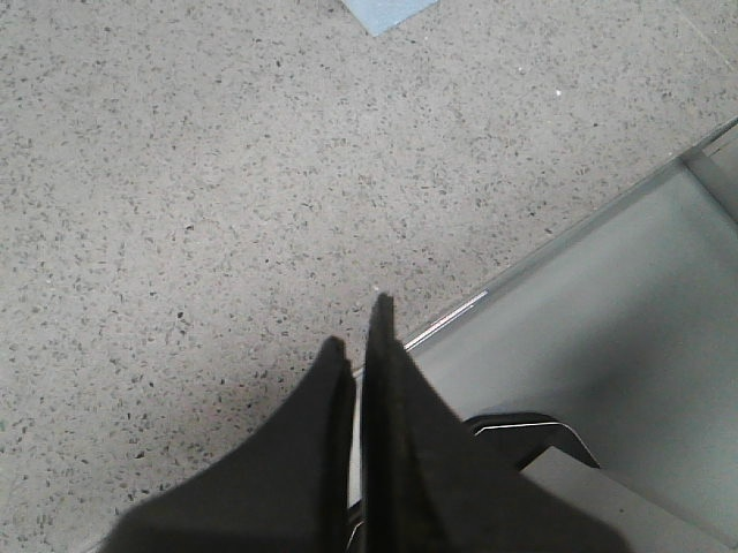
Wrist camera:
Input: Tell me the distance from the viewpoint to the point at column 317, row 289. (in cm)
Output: 26.5 centimeters
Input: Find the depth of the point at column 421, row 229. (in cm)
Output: 28.1 centimeters
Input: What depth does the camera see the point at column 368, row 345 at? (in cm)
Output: 11.8 centimeters
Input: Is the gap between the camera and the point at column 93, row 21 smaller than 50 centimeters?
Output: yes
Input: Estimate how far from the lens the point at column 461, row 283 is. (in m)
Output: 0.274 meters
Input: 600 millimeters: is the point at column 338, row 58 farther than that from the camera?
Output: no
